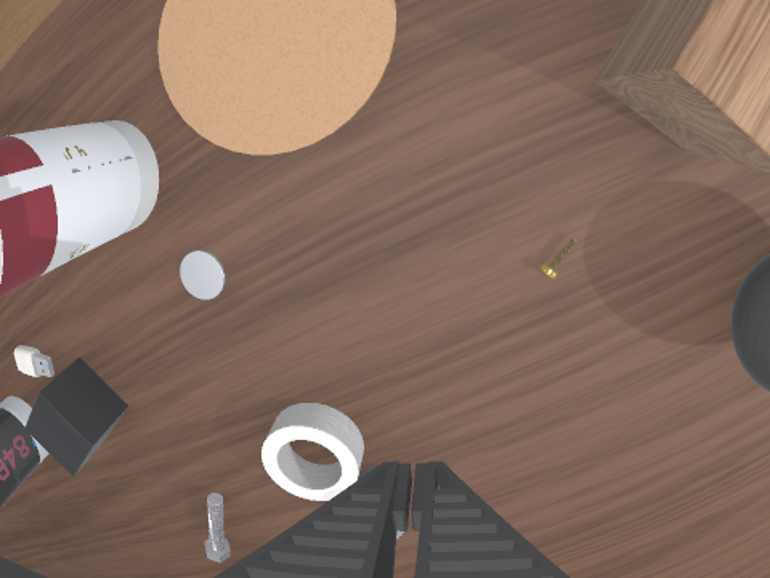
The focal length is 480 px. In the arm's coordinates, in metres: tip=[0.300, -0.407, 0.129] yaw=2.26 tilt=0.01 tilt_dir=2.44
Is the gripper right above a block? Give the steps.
Block: at (738, 73)
Where the gripper would land: (430, 281)
Error right in the picture ≈ 0.086 m
Error up in the picture ≈ 0.082 m
Picture right, in the arm's axes = (cos(yaw), sin(yaw)) = (cos(2.26), sin(2.26)) = (-0.636, 0.772)
Picture up, in the arm's axes = (-sin(yaw), cos(yaw)) = (-0.772, -0.636)
Move = error right × picture right + error up × picture up = 0.086 × (-0.636, 0.772) + 0.082 × (-0.772, -0.636) = (-0.118, 0.014) m
New position = tip + move = (0.300, -0.407) + (-0.118, 0.014) = (0.182, -0.393) m
Length of the move = √((-0.118)² + 0.014²) = 0.119 m
Lined up (within 0.02 m)? 0.119 ≥ 0.02, so no
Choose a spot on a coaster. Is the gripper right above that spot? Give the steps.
Coaster: at (273, 66)
Where the gripper would land: (430, 281)
Error right in the picture ≈ -0.056 m
Error up in the picture ≈ 0.090 m
Picture right, in the arm's axes = (cos(yaw), sin(yaw)) = (cos(2.26), sin(2.26)) = (-0.636, 0.772)
Picture up, in the arm's axes = (-sin(yaw), cos(yaw)) = (-0.772, -0.636)
Move = error right × picture right + error up × picture up = -0.056 × (-0.636, 0.772) + 0.090 × (-0.772, -0.636) = (-0.034, -0.100) m
New position = tip + move = (0.300, -0.407) + (-0.034, -0.100) = (0.266, -0.507) m
Length of the move = √((-0.034)² + (-0.100)²) = 0.106 m
Lined up (within 0.02 m)? 0.106 ≥ 0.02, so no
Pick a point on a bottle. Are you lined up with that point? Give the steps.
Bottle: at (36, 206)
Where the gripper would land: (430, 281)
Error right in the picture ≈ -0.117 m
Error up in the picture ≈ 0.056 m
Picture right, in the arm's axes = (cos(yaw), sin(yaw)) = (cos(2.26), sin(2.26)) = (-0.636, 0.772)
Picture up, in the arm's axes = (-sin(yaw), cos(yaw)) = (-0.772, -0.636)
Move = error right × picture right + error up × picture up = -0.117 × (-0.636, 0.772) + 0.056 × (-0.772, -0.636) = (0.031, -0.126) m
New position = tip + move = (0.300, -0.407) + (0.031, -0.126) = (0.331, -0.533) m
Length of the move = √(0.031² + (-0.126)²) = 0.130 m
Lined up (within 0.02 m)? 0.130 ≥ 0.02, so no
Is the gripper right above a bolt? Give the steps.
Bolt: at (557, 260)
Where the gripper would land: (430, 281)
Error right in the picture ≈ 0.052 m
Error up in the picture ≈ 0.009 m
Picture right, in the arm's axes = (cos(yaw), sin(yaw)) = (cos(2.26), sin(2.26)) = (-0.636, 0.772)
Picture up, in the arm's axes = (-sin(yaw), cos(yaw)) = (-0.772, -0.636)
Move = error right × picture right + error up × picture up = 0.052 × (-0.636, 0.772) + 0.009 × (-0.772, -0.636) = (-0.040, 0.034) m
New position = tip + move = (0.300, -0.407) + (-0.040, 0.034) = (0.260, -0.373) m
Length of the move = √((-0.040)² + 0.034²) = 0.052 m
Lined up (within 0.02 m)? 0.052 ≥ 0.02, so no
